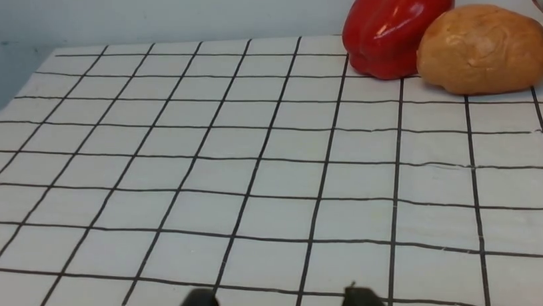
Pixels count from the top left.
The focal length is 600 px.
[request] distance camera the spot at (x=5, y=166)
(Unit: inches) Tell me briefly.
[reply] Its depth is about 16.7 inches.
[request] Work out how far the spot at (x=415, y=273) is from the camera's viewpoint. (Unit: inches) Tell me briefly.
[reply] Roughly 12.1 inches.
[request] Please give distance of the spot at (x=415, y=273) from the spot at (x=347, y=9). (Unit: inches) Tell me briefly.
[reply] It comes to 11.1 inches.
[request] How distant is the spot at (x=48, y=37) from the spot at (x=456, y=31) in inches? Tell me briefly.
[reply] Roughly 14.6 inches.
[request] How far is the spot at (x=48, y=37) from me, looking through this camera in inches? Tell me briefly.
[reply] 22.4 inches.
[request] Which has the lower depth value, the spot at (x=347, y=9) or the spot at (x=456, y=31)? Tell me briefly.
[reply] Should be the spot at (x=456, y=31).
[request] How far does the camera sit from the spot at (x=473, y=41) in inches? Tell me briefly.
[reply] 15.8 inches from the camera.
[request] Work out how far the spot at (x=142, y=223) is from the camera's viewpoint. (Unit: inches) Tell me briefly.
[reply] Its depth is about 14.2 inches.
